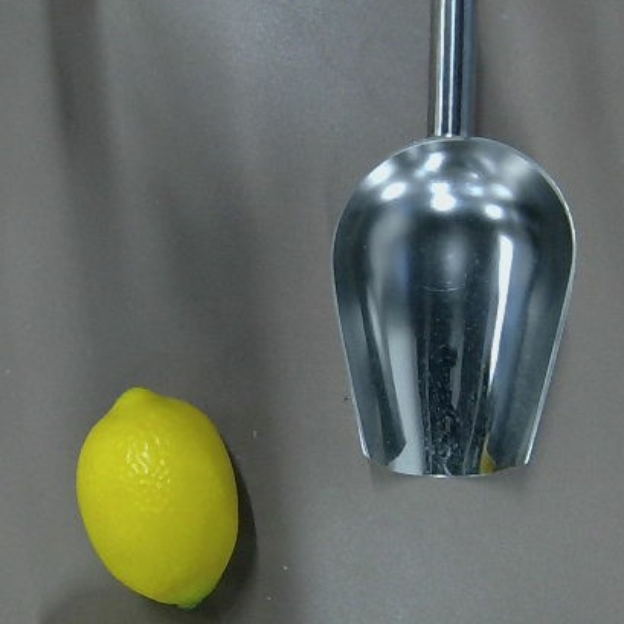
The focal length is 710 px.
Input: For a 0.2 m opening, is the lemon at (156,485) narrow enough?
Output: Yep
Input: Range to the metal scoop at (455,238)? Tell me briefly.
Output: Measured from the camera, the metal scoop at (455,238) is 28 cm away.
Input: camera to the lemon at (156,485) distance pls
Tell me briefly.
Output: The z-distance from the camera to the lemon at (156,485) is 28 cm.
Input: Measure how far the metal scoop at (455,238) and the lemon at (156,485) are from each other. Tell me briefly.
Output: As the crow flies, the metal scoop at (455,238) to the lemon at (156,485) is 15 cm.
